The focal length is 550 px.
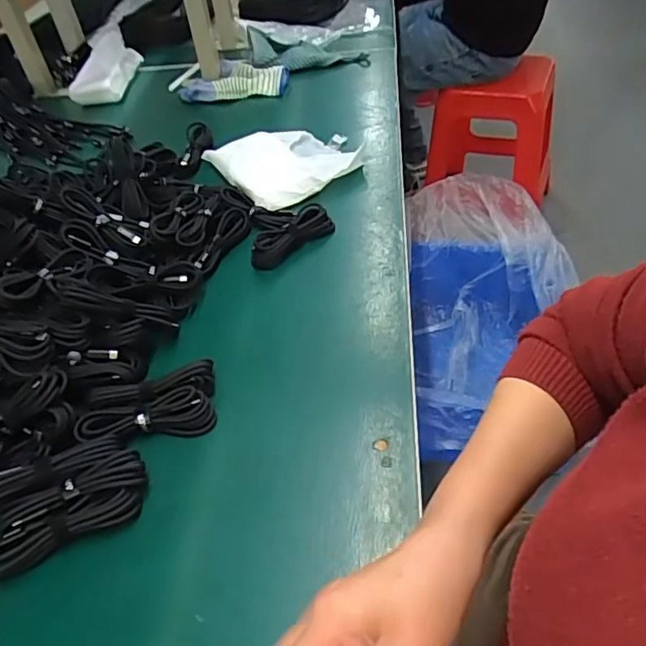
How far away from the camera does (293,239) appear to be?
2.023 feet

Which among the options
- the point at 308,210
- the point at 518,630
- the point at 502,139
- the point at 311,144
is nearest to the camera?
the point at 518,630

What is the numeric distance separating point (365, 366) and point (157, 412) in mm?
188

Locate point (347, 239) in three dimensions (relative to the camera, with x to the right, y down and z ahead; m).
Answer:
(0.028, -0.098, 0.640)

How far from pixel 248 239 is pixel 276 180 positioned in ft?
0.299

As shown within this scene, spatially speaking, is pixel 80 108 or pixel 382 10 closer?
pixel 80 108

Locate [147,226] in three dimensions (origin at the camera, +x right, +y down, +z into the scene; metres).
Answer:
(-0.205, -0.113, 0.637)

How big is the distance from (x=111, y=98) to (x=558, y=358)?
88.3 cm

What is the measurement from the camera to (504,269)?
1.473m

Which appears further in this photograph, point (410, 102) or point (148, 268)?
point (410, 102)

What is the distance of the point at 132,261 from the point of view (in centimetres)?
58.9

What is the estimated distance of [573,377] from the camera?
37.4cm

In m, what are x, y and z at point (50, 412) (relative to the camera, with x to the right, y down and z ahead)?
(-0.225, 0.074, 0.451)

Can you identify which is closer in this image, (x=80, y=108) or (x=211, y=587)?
(x=211, y=587)

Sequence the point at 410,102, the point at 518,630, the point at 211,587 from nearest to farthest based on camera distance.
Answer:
the point at 518,630 < the point at 211,587 < the point at 410,102

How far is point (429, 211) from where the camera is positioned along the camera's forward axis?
1.538 meters

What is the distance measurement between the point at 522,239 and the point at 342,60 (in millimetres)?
694

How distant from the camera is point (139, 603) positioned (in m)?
0.376

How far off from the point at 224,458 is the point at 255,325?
0.548 ft

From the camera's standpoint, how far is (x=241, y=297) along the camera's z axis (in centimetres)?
60.2

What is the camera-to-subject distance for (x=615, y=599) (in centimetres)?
20.0

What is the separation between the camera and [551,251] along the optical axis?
1.380 meters
